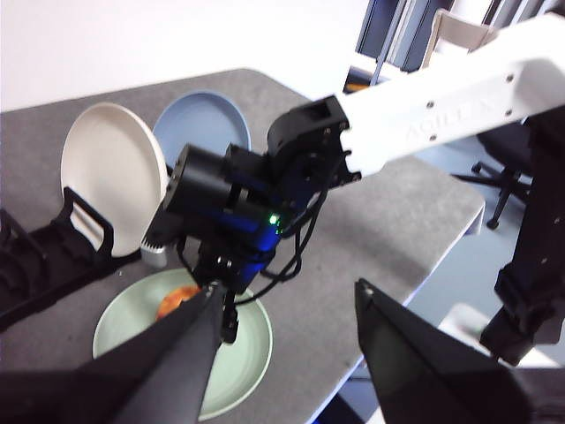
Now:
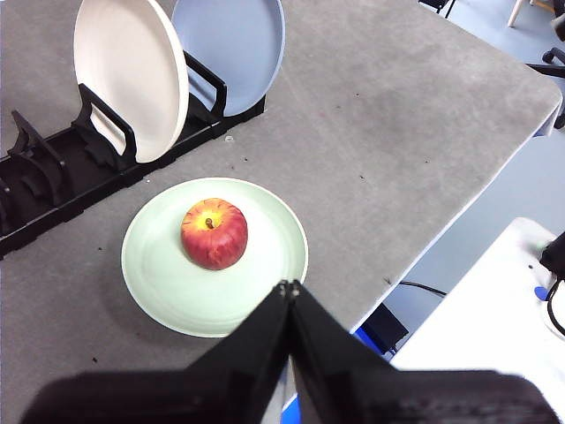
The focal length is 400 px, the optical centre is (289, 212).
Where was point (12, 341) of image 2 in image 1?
out of view
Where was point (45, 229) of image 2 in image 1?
[17, 320]
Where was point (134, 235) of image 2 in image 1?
[106, 325]
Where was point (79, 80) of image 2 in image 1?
[63, 184]
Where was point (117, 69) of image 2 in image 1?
[102, 174]
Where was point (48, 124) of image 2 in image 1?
[27, 222]
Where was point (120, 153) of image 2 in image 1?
[96, 248]
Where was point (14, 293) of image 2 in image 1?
out of view
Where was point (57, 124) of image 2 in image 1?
[36, 222]
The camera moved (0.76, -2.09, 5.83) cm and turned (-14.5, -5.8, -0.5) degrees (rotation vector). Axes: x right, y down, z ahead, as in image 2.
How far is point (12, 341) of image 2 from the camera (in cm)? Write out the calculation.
Same point in image 1: out of view, so can't triangulate
Depth by eye ≈ 38.6 cm
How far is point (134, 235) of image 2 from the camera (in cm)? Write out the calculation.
Same point in image 1: (106, 325)
Lens distortion: small
Corrected for the turn = (106, 325) rotated by (14.5, 5.8, 0.5) degrees = (158, 217)
Shift in x = 158 - 134 = 24 px
Pixels from centre = 158 - 289 = -131 px
Depth = (focal length · move right - pixels from centre · move ahead) / shift = (400 · 0.76 - (-131) · 5.83) / 24 = (304 - (-763.73)) / 24 = 1067.73 / 24 = 44.5 cm
